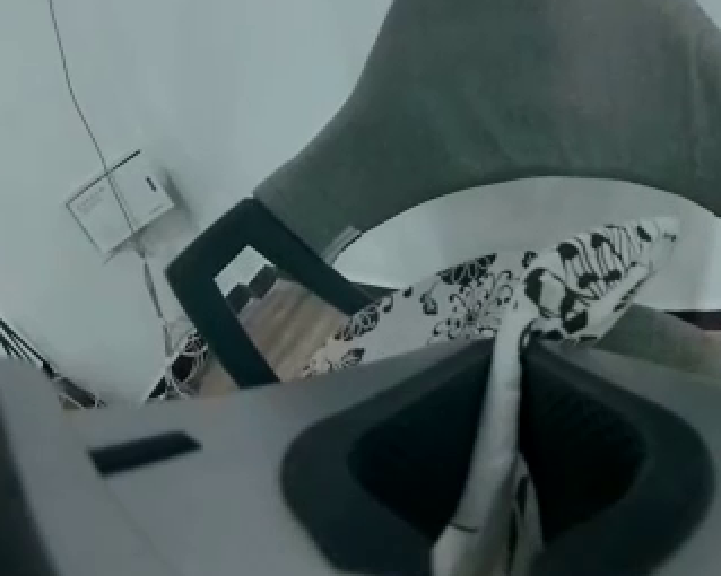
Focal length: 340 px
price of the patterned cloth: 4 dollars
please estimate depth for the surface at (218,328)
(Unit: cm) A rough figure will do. 35
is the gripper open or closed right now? it's closed, pinching a patterned cloth between its black fingers.
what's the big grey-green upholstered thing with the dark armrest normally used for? it looks like a chair, so it's normally used for sitting on.
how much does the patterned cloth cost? 4 dollars
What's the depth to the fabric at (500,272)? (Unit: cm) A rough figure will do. 35
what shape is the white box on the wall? roughly rectangular
